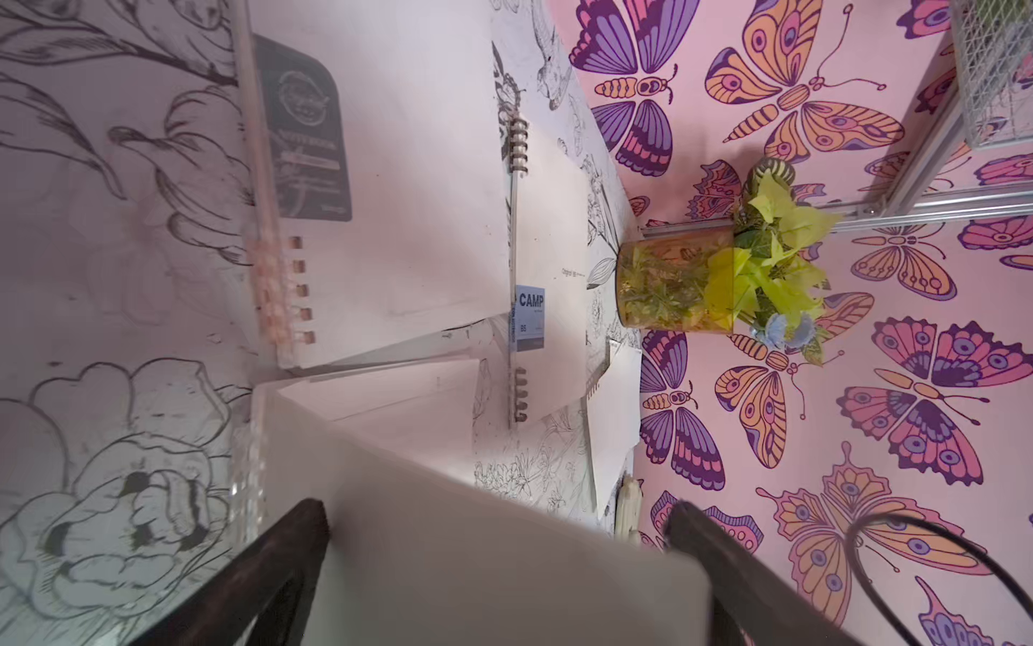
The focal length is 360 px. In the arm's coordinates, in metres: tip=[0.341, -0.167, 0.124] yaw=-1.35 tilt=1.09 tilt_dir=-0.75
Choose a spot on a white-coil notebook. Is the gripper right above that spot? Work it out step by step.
White-coil notebook: at (382, 250)
Going straight down, the gripper lands at: (277, 451)
Gap right in the picture ≈ 0.045 m
Gap up in the picture ≈ 0.088 m
Picture right, in the arm's axes = (cos(yaw), sin(yaw)) = (cos(-1.35), sin(-1.35)) = (0.219, -0.976)
Picture up, in the arm's axes = (-sin(yaw), cos(yaw)) = (0.976, 0.219)
Move = gap right × picture right + gap up × picture up = 0.045 × (0.219, -0.976) + 0.088 × (0.976, 0.219) = (0.096, -0.025) m
Goal = tip + move = (0.341, -0.167) + (0.096, -0.025) = (0.437, -0.192) m
Length of the move = √(0.096² + (-0.025)²) = 0.099 m
Lined up (within 0.02 m)? 0.099 ≥ 0.02, so no
